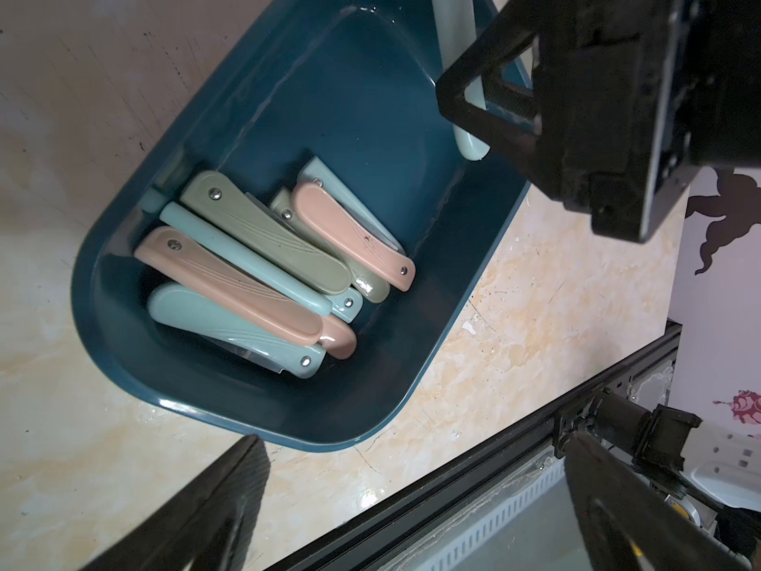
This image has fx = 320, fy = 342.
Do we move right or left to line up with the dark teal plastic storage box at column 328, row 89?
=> left
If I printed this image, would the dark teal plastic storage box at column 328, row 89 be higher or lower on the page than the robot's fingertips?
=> higher
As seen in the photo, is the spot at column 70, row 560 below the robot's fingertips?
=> yes
